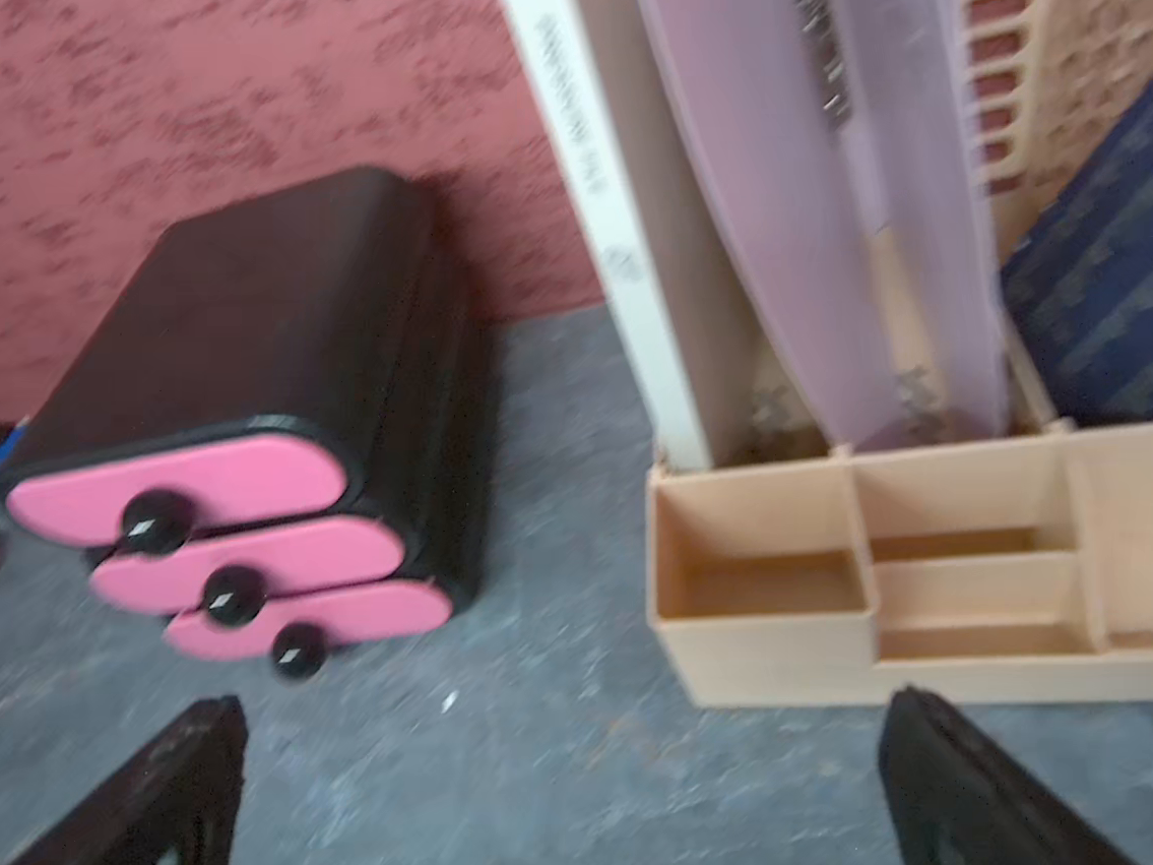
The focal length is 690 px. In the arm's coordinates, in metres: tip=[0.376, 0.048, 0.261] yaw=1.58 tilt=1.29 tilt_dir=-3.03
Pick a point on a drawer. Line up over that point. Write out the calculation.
Drawer: at (244, 385)
Where the gripper would land: below the picture
Gap right in the picture ≈ -0.176 m
Gap up in the picture ≈ 0.179 m
Picture right, in the arm's axes = (cos(yaw), sin(yaw)) = (cos(1.58), sin(1.58)) = (-0.009, 1.000)
Picture up, in the arm's axes = (-sin(yaw), cos(yaw)) = (-1.000, -0.009)
Move = gap right × picture right + gap up × picture up = -0.176 × (-0.009, 1.000) + 0.179 × (-1.000, -0.009) = (-0.177, -0.178) m
New position = tip + move = (0.376, 0.048) + (-0.177, -0.178) = (0.199, -0.130) m
Distance to move = √((-0.177)² + (-0.178)²) = 0.251 m
Lined up already (within 0.02 m)? 0.251 ≥ 0.02, so no
